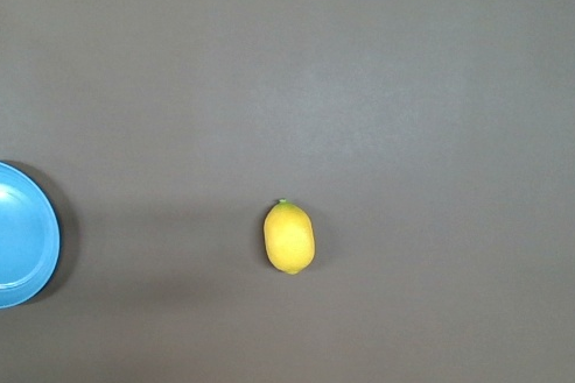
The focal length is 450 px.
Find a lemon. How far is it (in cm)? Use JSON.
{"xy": [287, 227], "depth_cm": 54.0}
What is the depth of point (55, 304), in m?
0.62
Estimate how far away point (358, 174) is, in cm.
56.8
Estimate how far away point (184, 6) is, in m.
0.54
